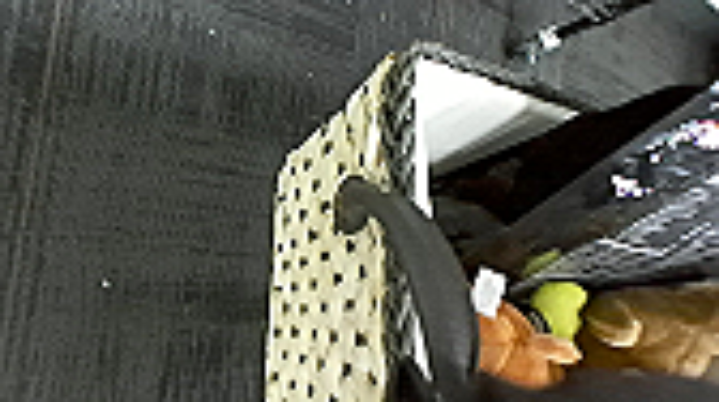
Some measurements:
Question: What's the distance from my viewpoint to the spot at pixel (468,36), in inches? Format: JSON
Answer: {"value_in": 34.5}

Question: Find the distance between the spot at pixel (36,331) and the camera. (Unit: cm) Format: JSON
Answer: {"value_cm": 46.2}

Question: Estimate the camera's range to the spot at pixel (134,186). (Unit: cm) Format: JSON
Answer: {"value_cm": 52.0}

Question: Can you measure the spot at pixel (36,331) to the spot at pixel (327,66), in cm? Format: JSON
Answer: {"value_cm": 57.0}

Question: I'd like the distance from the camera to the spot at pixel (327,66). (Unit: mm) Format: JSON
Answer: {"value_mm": 680}

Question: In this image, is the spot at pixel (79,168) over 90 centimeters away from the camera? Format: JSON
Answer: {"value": false}

